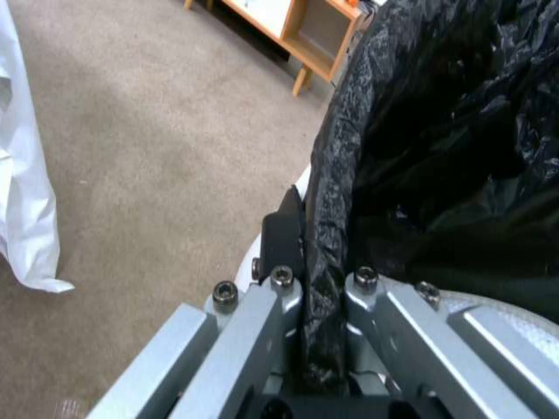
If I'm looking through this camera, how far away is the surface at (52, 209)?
47.9 cm
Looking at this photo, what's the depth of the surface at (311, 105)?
149.7 cm
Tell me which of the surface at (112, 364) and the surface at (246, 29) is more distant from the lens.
the surface at (246, 29)
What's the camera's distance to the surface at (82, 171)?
67.7 cm
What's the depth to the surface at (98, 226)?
61.9 cm
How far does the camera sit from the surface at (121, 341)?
51.6 cm
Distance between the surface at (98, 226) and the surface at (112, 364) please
24.1 cm
